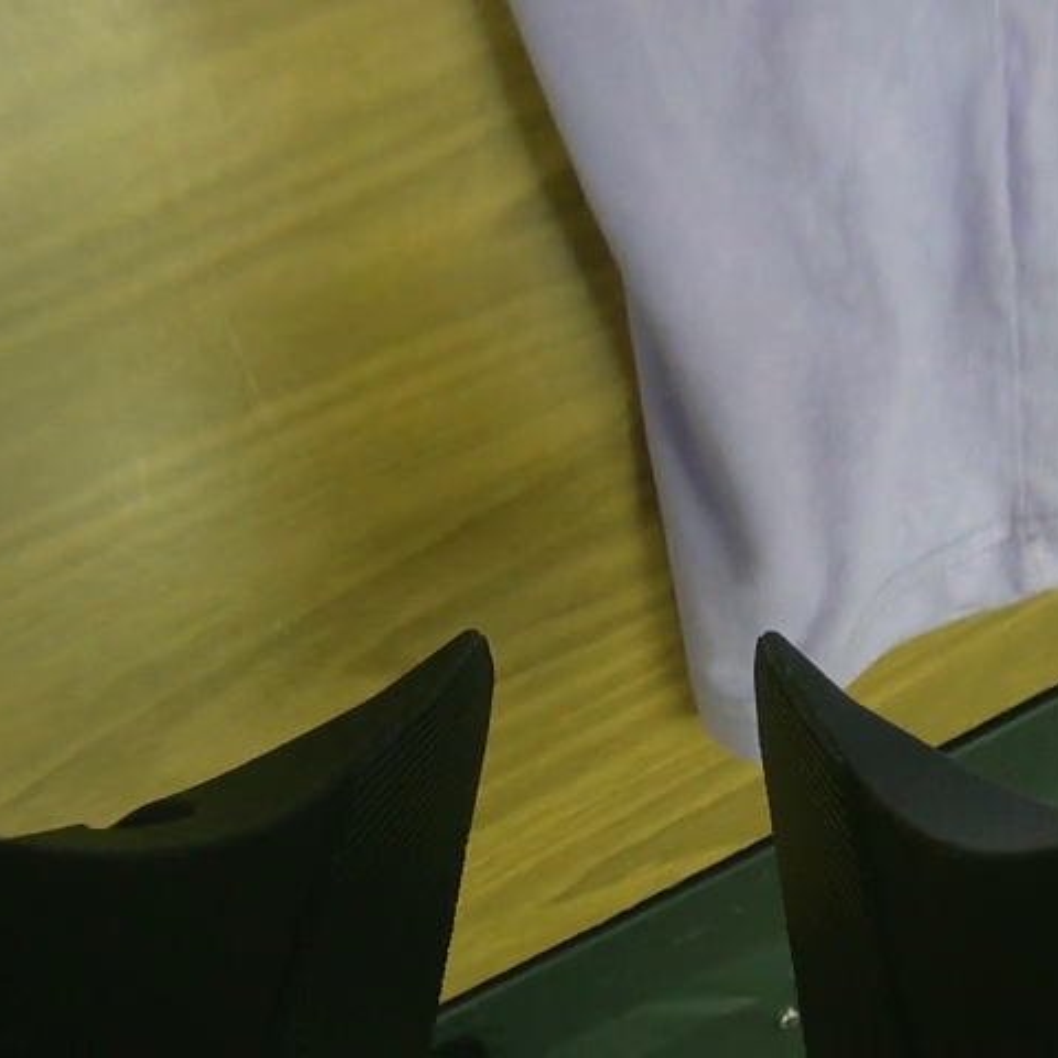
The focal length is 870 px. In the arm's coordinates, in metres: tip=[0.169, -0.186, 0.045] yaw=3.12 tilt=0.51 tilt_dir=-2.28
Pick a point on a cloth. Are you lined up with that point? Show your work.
Cloth: pixel (988, 274)
Going straight down, the gripper lands at: (565, 554)
Offset right in the picture ≈ 0.093 m
Offset up in the picture ≈ 0.051 m
Picture right, in the arm's axes = (cos(yaw), sin(yaw)) = (cos(3.12), sin(3.12)) = (-1.000, 0.022)
Picture up, in the arm's axes = (-sin(yaw), cos(yaw)) = (-0.022, -1.000)
Move = offset right × picture right + offset up × picture up = 0.093 × (-1.000, 0.022) + 0.051 × (-0.022, -1.000) = (-0.094, -0.049) m
New position = tip + move = (0.169, -0.186) + (-0.094, -0.049) = (0.075, -0.235) m
Distance to move = √((-0.094)² + (-0.049)²) = 0.106 m
Lined up (within 0.02 m)? 0.106 ≥ 0.02, so no
